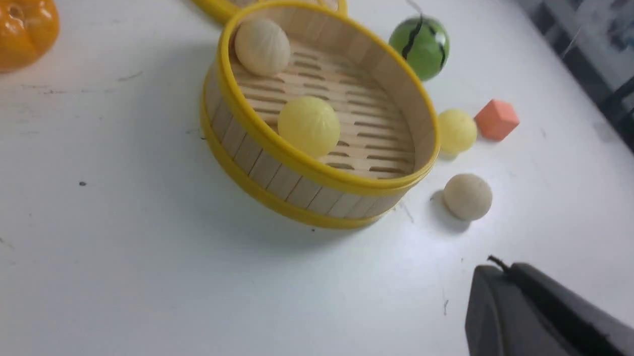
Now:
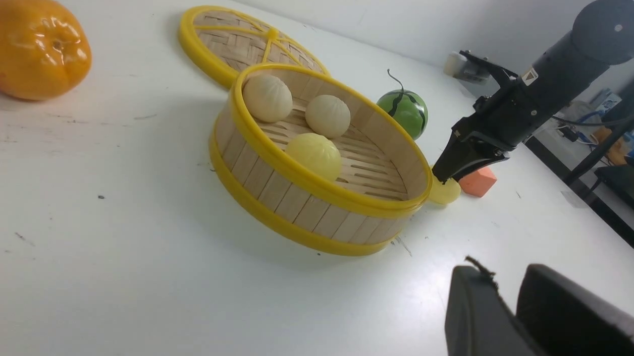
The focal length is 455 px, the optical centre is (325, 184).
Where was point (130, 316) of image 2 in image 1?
[112, 319]
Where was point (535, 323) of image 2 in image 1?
on the gripper
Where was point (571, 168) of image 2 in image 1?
[613, 88]
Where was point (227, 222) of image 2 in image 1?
[216, 200]
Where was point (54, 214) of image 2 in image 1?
[31, 209]
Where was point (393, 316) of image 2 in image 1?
[386, 293]
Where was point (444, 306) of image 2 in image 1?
[441, 277]
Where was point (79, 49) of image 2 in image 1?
[43, 9]
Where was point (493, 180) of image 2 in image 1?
[515, 124]
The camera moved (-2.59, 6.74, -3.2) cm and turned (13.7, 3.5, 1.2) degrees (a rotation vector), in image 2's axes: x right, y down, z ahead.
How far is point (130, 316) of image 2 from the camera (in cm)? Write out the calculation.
Match in image 1: (112, 319)
Lens distortion: small
Corrected for the turn = (112, 319) rotated by (-13.7, -3.5, -1.2) degrees = (55, 462)
Parallax in y = 462 - 316 = 146 px
Pixels from centre = 462 - 184 = 278 px
Depth = (focal length · move down - pixels from centre · move ahead) / parallax = (455 · 6.74 - 278 · (-3.2)) / 146 = (3066.7 - (-889.6)) / 146 = 3956.3 / 146 = 27.1 cm
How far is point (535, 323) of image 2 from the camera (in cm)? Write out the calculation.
Match in image 1: it moves with the camera, so can't triangulate
Depth by eye ≈ 10.4 cm
